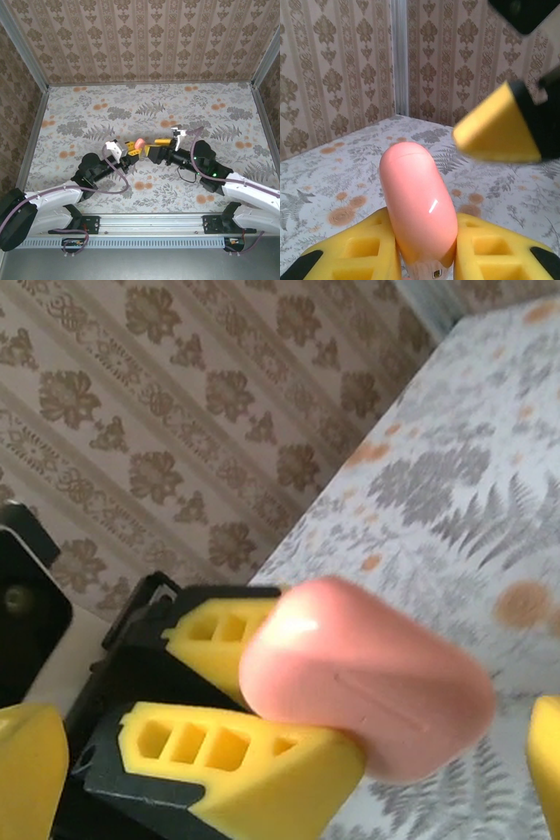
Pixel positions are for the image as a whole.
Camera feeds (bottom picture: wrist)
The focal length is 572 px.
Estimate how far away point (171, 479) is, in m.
0.713
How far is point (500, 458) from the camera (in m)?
0.521
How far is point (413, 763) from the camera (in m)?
0.138
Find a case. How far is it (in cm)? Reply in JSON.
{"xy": [368, 671], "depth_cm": 12.3}
